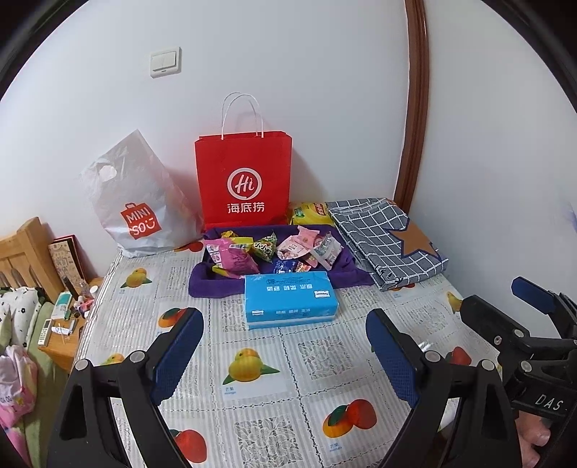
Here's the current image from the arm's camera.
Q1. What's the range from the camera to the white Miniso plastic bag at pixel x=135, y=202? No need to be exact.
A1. Approx. 17 in

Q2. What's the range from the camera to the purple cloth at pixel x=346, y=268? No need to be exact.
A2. Approx. 19 in

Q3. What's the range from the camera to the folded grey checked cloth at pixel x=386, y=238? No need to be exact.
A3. Approx. 23 in

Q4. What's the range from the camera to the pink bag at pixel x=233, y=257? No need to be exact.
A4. Approx. 17 in

